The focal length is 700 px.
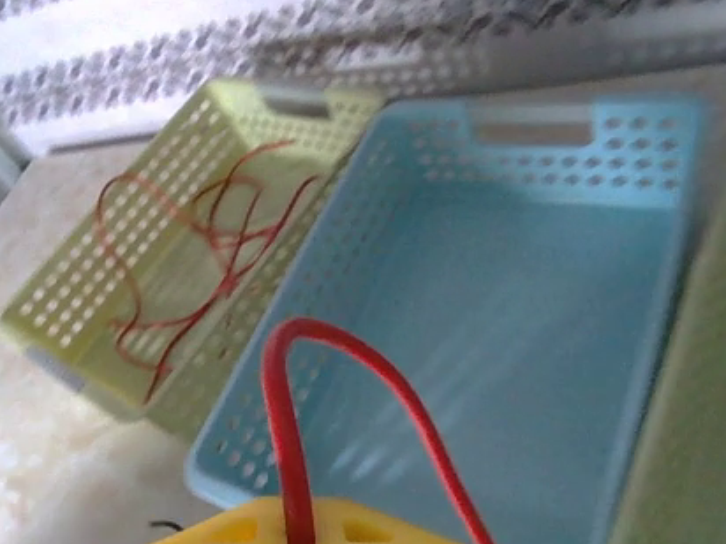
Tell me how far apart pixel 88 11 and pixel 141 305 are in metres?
0.315

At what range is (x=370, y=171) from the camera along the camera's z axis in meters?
0.486

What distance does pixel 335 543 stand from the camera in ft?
0.252

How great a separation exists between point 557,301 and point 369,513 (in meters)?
0.379

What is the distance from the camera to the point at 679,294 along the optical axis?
1.127 ft

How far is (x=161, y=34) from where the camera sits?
67.3 cm

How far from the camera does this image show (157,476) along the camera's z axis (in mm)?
474

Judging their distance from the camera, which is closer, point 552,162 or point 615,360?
point 615,360

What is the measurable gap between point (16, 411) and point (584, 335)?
1.505 feet

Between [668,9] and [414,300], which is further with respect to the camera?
[668,9]

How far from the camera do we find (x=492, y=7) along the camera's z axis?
56.3cm

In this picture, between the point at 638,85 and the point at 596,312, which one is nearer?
the point at 596,312

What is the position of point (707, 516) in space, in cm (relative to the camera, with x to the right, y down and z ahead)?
(16.2, 11.6, 34.1)

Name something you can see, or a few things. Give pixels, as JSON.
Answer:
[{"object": "red cable", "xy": [374, 361]}]

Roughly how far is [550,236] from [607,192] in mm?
45

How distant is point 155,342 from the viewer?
553 millimetres

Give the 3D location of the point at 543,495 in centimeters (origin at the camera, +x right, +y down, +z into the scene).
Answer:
(9.4, 11.7, 37.3)

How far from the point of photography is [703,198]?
367mm
